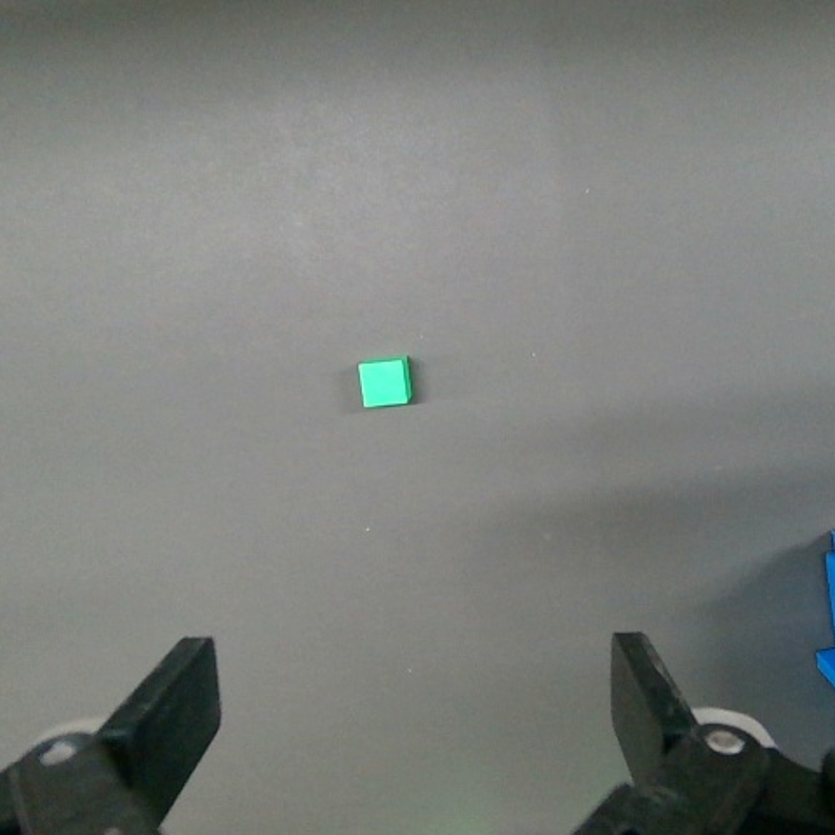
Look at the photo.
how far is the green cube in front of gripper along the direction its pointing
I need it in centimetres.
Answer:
Roughly 40 centimetres.
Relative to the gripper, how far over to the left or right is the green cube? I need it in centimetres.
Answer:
5 centimetres left, roughly.
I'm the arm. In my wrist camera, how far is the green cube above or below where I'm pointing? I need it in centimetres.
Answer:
7 centimetres up in the wrist view.
